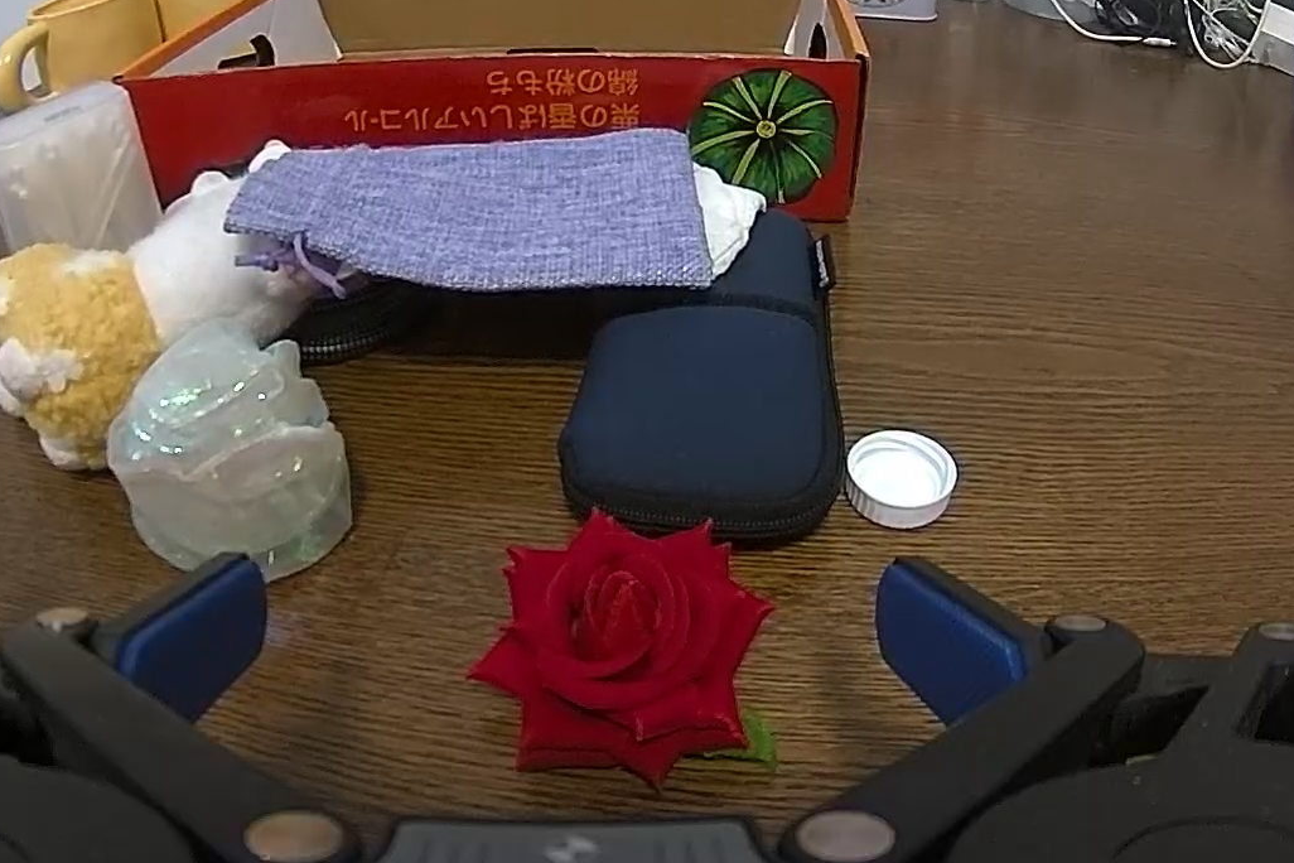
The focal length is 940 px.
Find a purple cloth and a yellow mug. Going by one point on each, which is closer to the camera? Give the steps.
Purple cloth: pixel (589, 212), depth ≈ 29.1 cm
Yellow mug: pixel (78, 35), depth ≈ 55.3 cm
Comparison: 29.1 < 55.3
Closer: purple cloth
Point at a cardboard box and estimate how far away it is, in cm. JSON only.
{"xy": [534, 76], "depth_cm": 35.4}
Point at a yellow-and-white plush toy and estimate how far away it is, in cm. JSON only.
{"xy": [71, 326], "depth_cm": 23.9}
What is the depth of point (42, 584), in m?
0.228
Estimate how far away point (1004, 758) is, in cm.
6.4
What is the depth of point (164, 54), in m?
0.418
